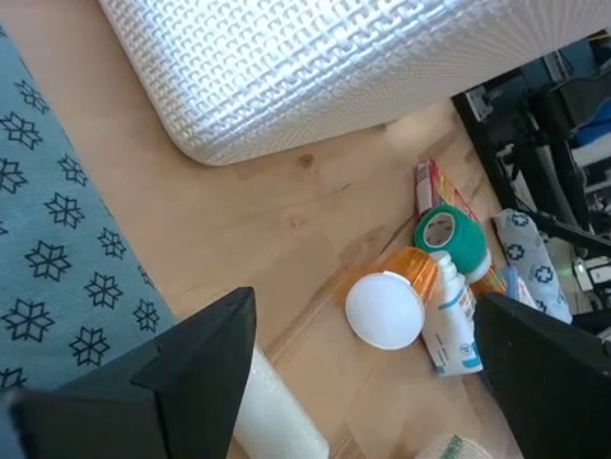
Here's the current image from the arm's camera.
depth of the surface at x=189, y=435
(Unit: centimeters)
About 6.8 cm
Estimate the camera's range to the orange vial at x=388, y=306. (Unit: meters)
About 0.197 m
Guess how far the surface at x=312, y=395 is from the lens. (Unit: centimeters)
About 18.7 cm
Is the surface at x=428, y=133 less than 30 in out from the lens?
Yes
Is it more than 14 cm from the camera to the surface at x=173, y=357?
No
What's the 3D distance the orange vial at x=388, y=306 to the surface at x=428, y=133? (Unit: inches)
About 9.4 in
